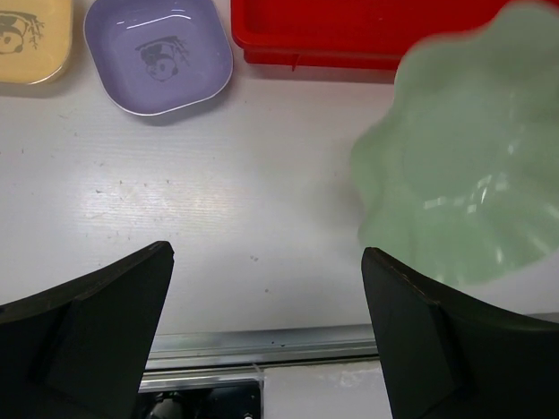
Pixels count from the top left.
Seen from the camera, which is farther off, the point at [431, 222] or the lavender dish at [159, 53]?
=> the lavender dish at [159, 53]
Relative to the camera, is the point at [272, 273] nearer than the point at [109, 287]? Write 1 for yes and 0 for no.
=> 0
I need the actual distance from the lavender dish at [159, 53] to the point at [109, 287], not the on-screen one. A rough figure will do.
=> ~383 millimetres
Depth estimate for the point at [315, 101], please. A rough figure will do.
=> ~434 millimetres
